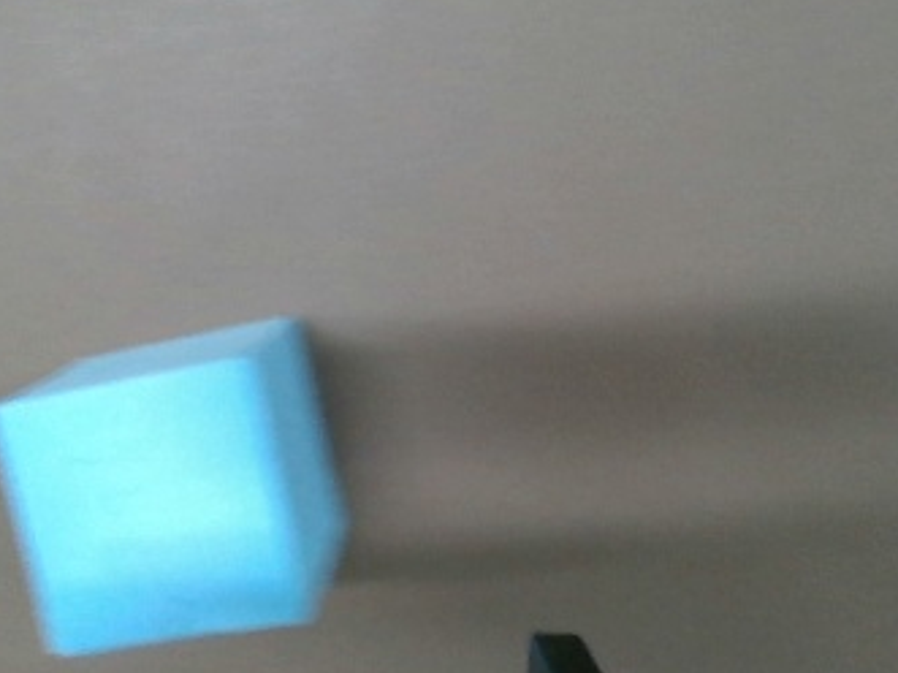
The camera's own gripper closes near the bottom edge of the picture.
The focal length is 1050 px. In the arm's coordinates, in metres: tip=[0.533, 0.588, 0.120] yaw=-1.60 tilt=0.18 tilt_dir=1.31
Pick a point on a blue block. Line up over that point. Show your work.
Blue block: pixel (166, 468)
Spot straight below the gripper: (291, 531)
Error right in the image ≈ -0.025 m
Error up in the image ≈ 0.013 m
Image right, in the arm's axes = (cos(yaw), sin(yaw)) = (cos(-1.60), sin(-1.60)) = (-0.029, -1.000)
Image up, in the arm's axes = (-sin(yaw), cos(yaw)) = (1.000, -0.029)
Move = error right × image right + error up × image up = -0.025 × (-0.029, -1.000) + 0.013 × (1.000, -0.029) = (0.014, 0.025) m
Target = tip + move = (0.533, 0.588) + (0.014, 0.025) = (0.547, 0.613) m
Length of the move = √(0.014² + 0.025²) = 0.029 m
Lined up before the move (within 0.02 m)? 0.029 ≥ 0.02, so no
